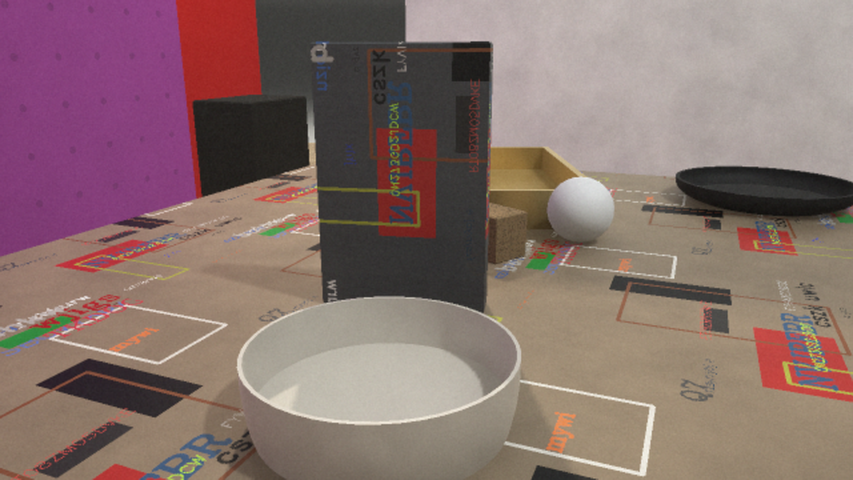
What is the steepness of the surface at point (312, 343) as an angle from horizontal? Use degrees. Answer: 83
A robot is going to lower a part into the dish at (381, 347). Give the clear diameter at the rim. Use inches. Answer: 4
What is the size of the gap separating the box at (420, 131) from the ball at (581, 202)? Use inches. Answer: 4
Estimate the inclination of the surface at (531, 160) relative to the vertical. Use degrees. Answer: 0
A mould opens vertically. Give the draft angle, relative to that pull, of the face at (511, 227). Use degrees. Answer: 0
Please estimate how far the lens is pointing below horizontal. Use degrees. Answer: 16
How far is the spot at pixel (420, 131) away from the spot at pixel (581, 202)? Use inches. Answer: 6
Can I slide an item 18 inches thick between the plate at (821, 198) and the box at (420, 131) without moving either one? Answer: no
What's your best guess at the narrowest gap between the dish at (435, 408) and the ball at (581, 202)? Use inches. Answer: 7
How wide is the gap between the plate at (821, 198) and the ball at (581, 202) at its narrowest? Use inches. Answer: 5
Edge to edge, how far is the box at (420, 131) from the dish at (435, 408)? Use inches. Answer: 2
